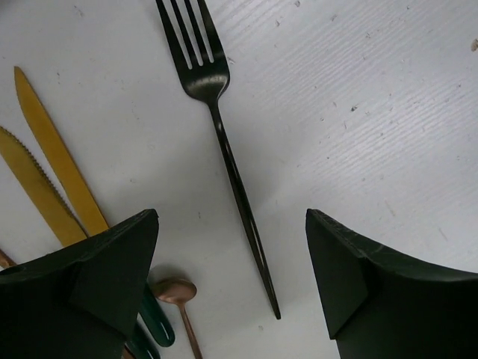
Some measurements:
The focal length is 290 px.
The gripper's remaining advance to be level with the dark fork seen at (205, 81) is 0.058 m.
The arm's lateral step to align the jaws with the dark fork seen at (205, 81) is 0.013 m to the left.
To line the gripper up with the dark green handle seen at (151, 313), it needs to move 0.055 m to the left.
Measured from the fingertips, the copper spoon seen at (173, 291) is 0.080 m away.
